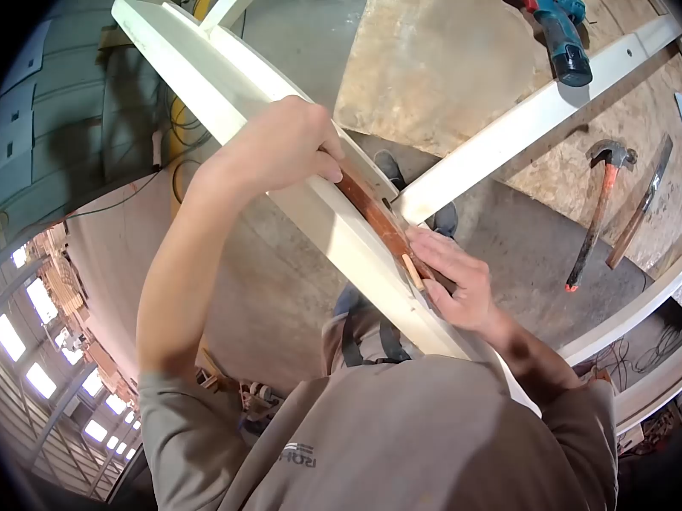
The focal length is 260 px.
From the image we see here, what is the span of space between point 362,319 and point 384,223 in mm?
298

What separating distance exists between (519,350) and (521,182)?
0.769 feet

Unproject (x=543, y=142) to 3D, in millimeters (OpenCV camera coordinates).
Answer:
(273, -160, 256)

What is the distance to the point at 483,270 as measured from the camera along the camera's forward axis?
0.276m

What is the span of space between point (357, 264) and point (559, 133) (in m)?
0.338

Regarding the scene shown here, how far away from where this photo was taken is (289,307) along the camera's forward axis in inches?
72.39

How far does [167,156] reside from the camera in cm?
153.0

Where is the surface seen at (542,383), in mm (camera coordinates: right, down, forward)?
(290, 188, 264)

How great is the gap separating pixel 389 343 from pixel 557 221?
4.166 feet

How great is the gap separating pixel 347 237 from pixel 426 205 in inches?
5.36

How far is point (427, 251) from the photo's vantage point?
0.920 feet

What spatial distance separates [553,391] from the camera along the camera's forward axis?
0.807 ft

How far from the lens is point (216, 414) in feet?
0.733

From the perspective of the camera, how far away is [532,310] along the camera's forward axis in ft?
4.177

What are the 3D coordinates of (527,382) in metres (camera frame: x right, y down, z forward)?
(0.282, 0.197, 0.292)

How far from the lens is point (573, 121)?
0.221 m

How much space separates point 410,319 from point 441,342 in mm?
52

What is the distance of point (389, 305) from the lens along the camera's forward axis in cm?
28.6
